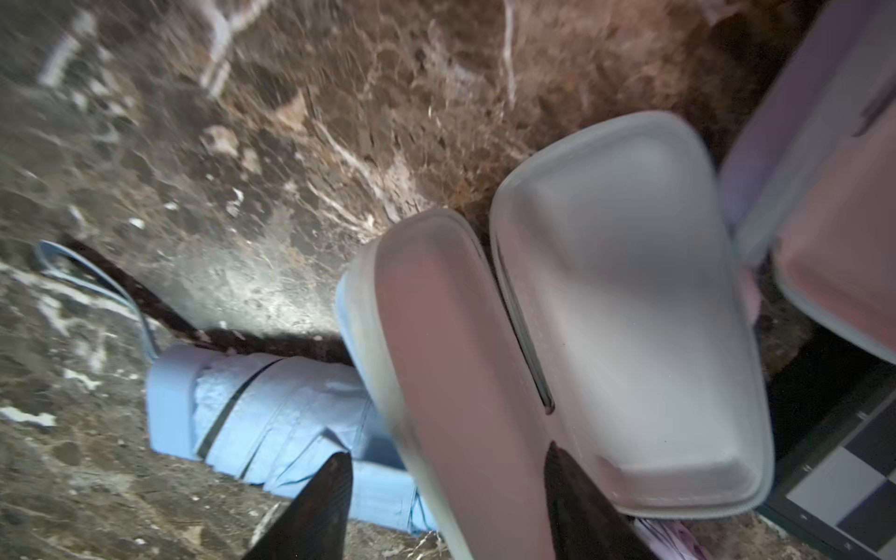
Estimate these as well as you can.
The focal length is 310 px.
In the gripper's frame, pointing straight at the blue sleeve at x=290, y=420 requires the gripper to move down.
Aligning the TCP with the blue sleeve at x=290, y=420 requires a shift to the left.
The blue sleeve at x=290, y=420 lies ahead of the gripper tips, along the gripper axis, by 38mm.
